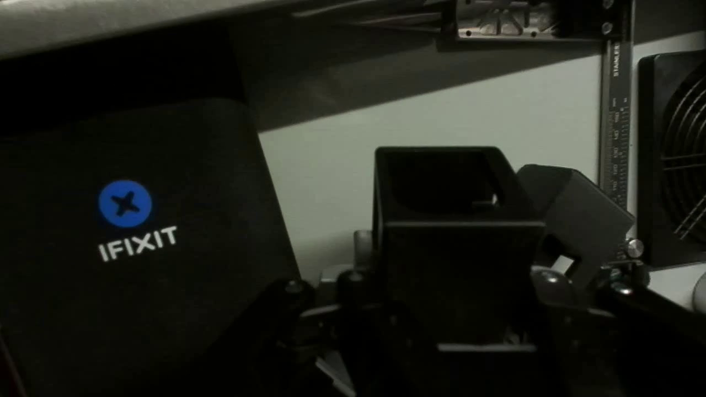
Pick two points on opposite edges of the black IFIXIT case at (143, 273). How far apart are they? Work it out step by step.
Actual size ≈ 12.2 cm
Edges: (108, 112), (166, 375)
Apparent size = √((166 - 108)² + (375 - 112)²) = 269 px
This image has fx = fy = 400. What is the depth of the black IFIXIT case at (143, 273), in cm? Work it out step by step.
Depth = focal length × actual size / apparent size = 400 × 12.2 / 269 = 18.1 cm
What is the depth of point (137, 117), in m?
0.17
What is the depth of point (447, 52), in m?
0.22
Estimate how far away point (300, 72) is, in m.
0.21
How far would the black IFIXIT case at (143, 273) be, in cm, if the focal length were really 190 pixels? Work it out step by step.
Depth = focal length × actual size / apparent size = 190 × 12.2 / 269 = 8.6 cm
